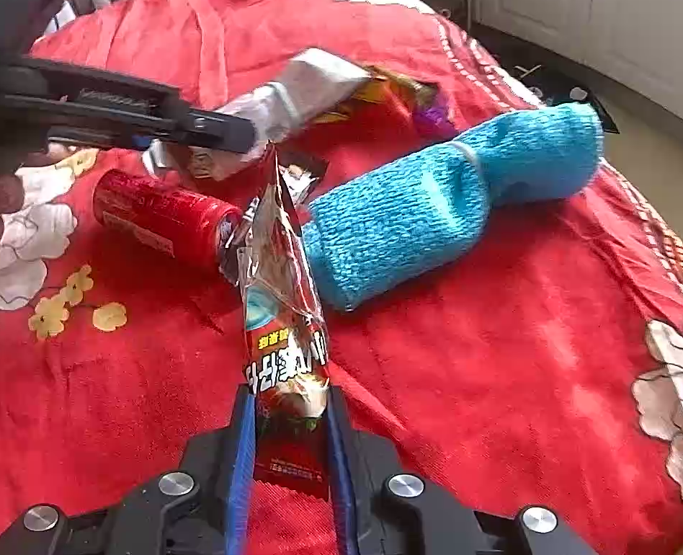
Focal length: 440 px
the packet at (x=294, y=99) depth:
8.9 inches
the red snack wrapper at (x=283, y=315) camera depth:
4.9 inches
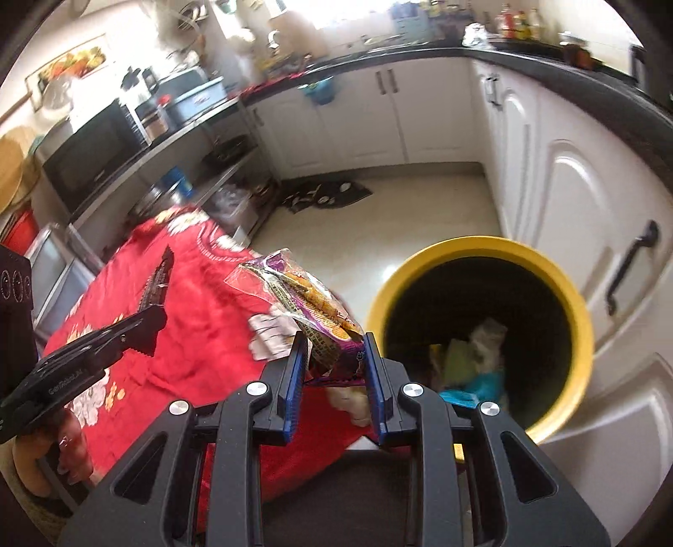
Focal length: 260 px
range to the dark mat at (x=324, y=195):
59.1 inches
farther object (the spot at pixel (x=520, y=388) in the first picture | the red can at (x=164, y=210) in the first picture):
The red can at (x=164, y=210) in the first picture
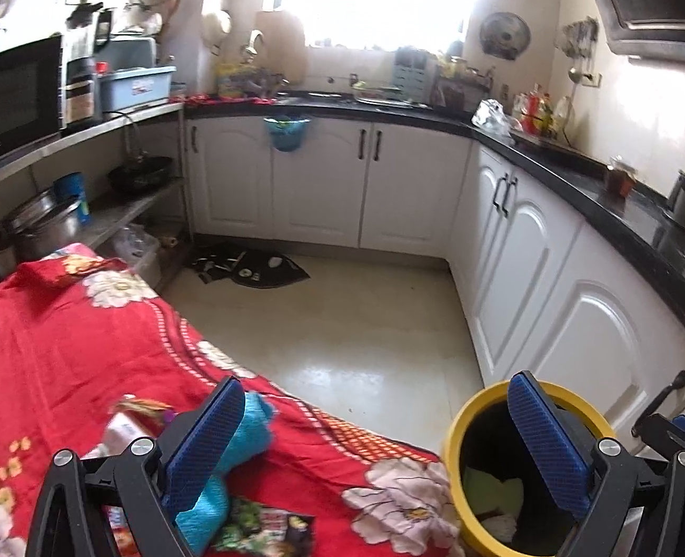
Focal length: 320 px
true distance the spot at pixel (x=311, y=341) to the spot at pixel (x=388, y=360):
11.2 inches
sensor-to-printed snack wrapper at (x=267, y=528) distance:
7.0 inches
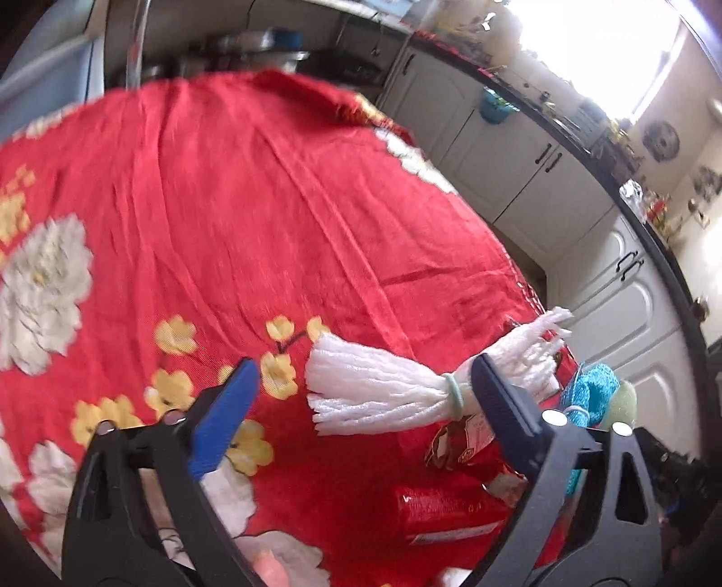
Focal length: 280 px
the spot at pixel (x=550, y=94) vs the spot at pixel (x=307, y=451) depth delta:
37.9 inches
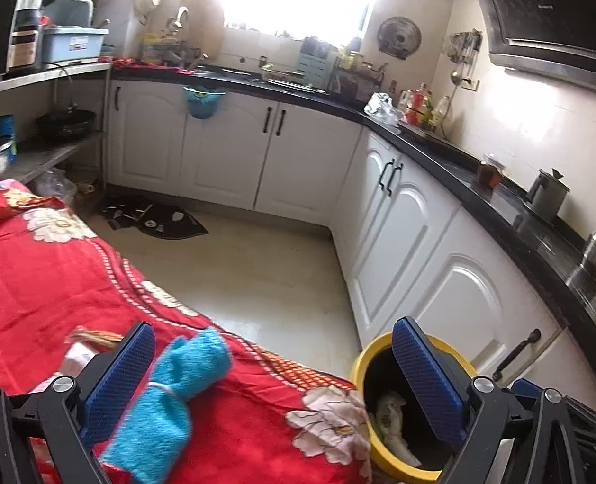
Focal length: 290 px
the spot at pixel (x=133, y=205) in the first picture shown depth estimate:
8.0 inches
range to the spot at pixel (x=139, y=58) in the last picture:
53.0 inches
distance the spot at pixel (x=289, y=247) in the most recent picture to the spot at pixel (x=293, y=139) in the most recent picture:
21.6 inches
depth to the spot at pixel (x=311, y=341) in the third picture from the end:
45.4 inches
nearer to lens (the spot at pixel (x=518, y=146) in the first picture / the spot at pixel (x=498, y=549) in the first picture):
The spot at pixel (x=498, y=549) in the first picture
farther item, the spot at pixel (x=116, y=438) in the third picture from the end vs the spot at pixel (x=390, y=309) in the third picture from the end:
The spot at pixel (x=390, y=309) in the third picture from the end
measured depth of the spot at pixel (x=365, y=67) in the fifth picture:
59.9 inches
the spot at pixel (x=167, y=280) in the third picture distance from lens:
51.1 inches
